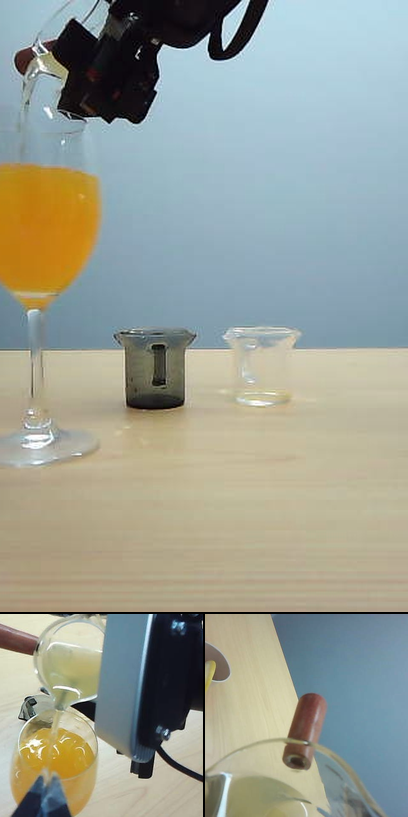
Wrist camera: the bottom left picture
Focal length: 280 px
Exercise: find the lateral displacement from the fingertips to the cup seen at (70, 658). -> 0.6 centimetres to the right.
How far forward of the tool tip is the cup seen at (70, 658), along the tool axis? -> About 11.3 centimetres.
